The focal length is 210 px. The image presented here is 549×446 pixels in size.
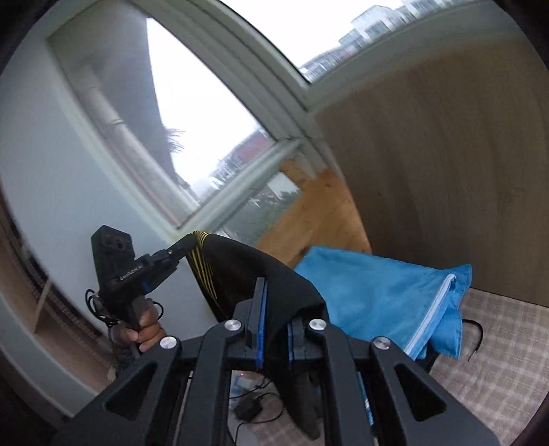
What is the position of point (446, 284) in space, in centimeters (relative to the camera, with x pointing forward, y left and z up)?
(19.0, -21.2, -6.8)

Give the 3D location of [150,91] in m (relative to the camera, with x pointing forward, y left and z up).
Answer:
(0.444, 0.366, 0.405)

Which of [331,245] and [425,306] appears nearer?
[425,306]

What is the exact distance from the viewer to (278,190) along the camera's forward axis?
0.517m

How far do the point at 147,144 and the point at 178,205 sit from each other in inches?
7.86

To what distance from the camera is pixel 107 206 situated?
34.9cm

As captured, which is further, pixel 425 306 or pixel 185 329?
pixel 185 329

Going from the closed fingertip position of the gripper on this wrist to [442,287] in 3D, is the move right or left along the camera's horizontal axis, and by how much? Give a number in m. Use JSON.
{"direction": "right", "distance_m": 0.204}

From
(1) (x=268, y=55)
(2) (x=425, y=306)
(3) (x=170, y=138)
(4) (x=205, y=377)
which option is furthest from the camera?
(3) (x=170, y=138)

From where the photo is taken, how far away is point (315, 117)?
15.77 inches

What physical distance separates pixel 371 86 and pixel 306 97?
210mm

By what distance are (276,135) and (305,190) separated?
0.173 m

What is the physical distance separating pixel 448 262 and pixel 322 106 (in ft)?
1.303

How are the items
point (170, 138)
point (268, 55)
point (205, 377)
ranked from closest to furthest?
point (205, 377)
point (268, 55)
point (170, 138)

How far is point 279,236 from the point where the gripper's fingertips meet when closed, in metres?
0.351

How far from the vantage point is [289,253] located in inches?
19.05

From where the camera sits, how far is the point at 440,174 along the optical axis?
237mm

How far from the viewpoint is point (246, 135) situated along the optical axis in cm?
52.2

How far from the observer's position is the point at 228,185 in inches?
19.56

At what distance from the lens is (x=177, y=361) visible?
6.0 centimetres

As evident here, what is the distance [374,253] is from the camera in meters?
0.514

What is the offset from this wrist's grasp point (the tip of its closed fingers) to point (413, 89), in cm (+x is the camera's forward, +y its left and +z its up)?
(6.3, -18.8, 22.6)

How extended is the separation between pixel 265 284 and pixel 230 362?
0.054 m

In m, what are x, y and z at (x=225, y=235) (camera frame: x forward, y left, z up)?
(0.494, 0.118, -0.015)

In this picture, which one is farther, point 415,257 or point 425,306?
point 415,257

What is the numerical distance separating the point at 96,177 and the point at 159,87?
33.2cm

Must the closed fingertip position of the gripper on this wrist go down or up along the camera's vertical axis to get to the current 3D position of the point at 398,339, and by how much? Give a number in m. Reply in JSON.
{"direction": "down", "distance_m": 0.088}
